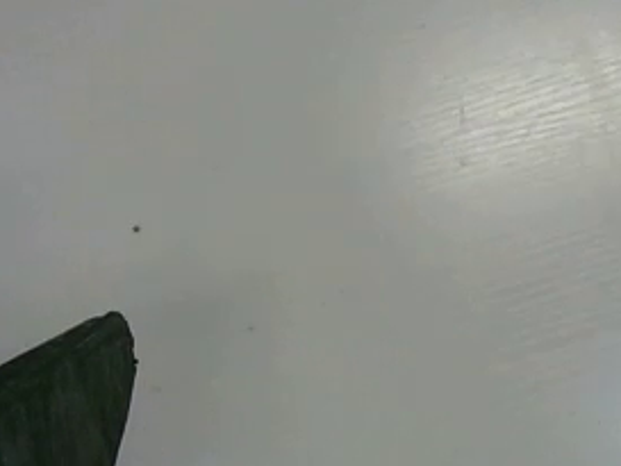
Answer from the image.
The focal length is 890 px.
The point at (23,51) closer than 0.8 metres to the lens? Yes.
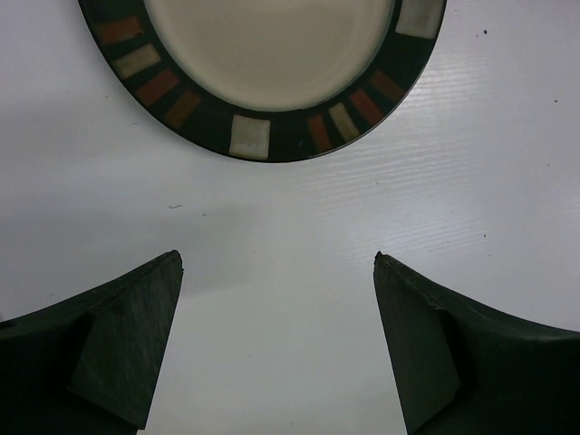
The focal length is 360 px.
The point at (80,182) closer than 0.31 metres to the lens? Yes.
